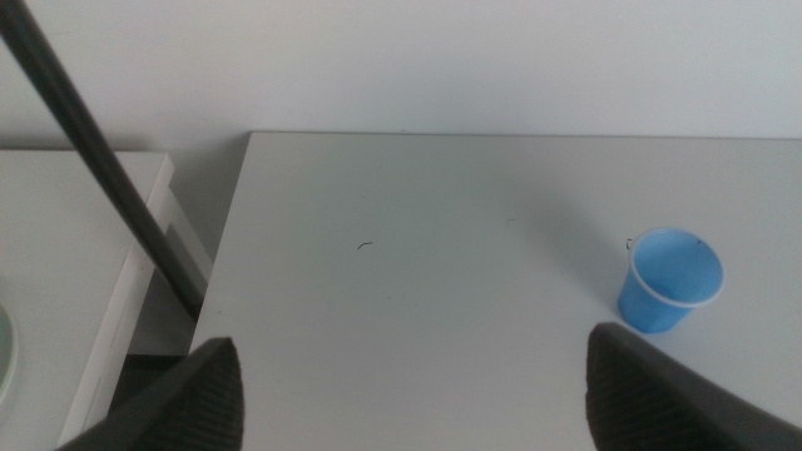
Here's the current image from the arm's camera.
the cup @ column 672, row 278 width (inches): 3.6
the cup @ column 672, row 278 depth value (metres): 0.482
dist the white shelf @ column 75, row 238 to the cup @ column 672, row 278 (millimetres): 566
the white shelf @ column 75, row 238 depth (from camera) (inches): 22.7
